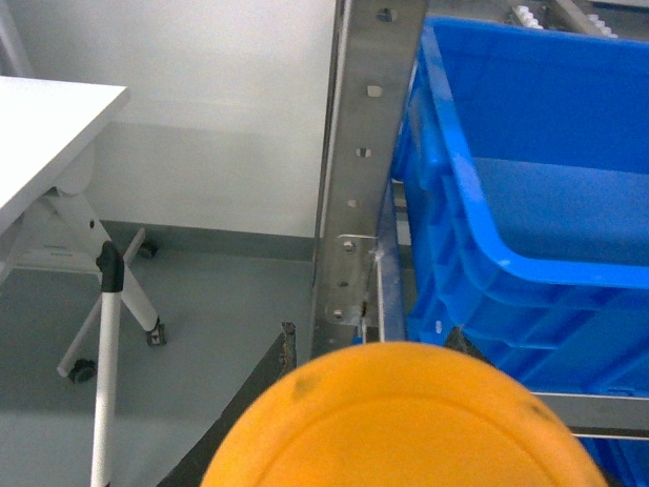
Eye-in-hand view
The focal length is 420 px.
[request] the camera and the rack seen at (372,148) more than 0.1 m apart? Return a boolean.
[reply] true
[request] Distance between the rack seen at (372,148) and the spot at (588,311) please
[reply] about 0.19 m
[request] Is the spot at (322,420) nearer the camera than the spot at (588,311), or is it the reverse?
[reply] the spot at (322,420)
